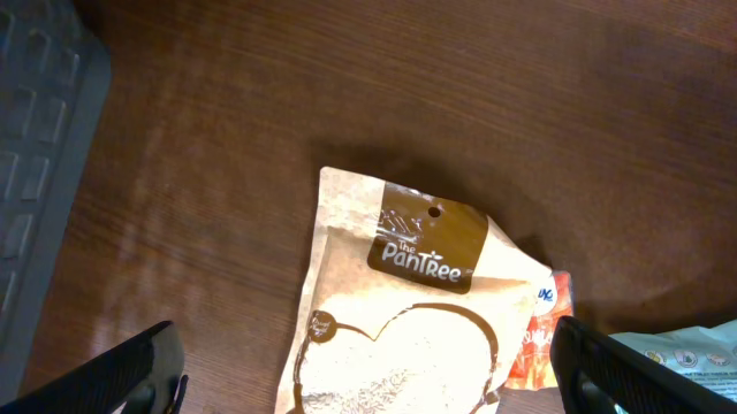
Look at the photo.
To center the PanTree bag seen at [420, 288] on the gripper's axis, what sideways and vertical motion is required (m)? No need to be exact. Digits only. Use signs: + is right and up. [0.03, -0.08]
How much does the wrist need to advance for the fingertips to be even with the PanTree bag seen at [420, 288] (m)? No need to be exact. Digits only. 0.13
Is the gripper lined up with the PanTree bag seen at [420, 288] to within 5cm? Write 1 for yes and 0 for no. 0
